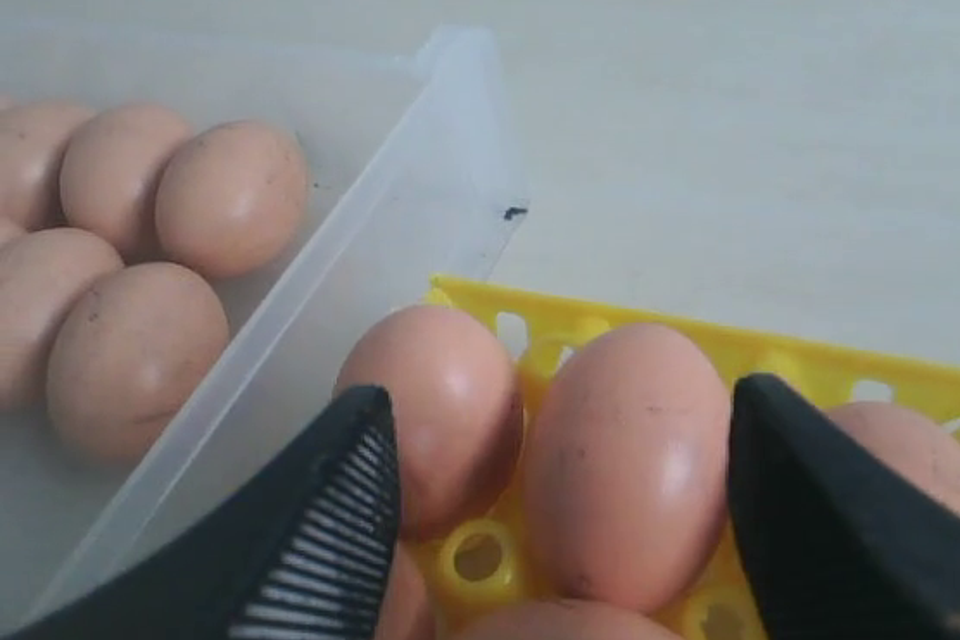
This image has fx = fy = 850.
Query: Left or right of the gripper: the egg at 446,370?
Result: Left
Query: How much more must the gripper move forward for its fingers to be level with the egg at 446,370?
Result: 0.048 meters
